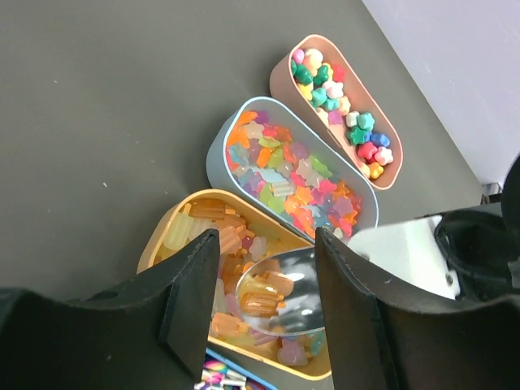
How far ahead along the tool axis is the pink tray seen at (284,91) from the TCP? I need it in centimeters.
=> 21.1
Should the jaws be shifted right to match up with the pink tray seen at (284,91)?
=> Yes
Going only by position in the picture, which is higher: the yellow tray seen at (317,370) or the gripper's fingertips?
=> The gripper's fingertips
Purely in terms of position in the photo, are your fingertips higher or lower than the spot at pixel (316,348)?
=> Higher
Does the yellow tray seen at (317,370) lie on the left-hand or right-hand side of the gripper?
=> right
